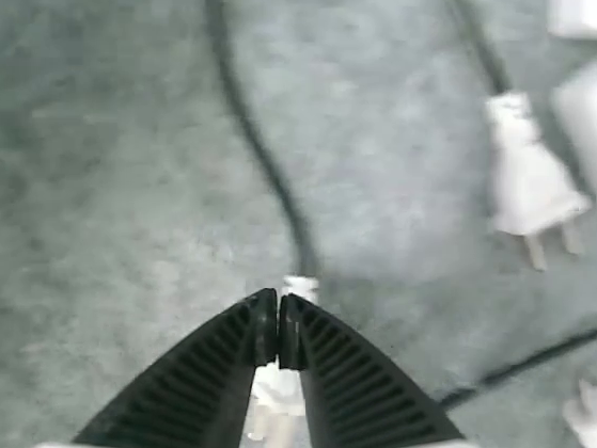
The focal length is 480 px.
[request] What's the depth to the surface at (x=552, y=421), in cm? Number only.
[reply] 16.8
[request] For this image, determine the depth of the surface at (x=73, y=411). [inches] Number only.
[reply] 6.0
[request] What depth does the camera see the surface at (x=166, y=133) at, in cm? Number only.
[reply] 13.9
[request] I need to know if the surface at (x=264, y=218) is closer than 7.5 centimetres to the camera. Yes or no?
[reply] no
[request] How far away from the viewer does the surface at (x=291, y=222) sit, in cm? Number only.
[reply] 14.7
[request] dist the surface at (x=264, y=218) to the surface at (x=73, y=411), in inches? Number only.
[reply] 3.4
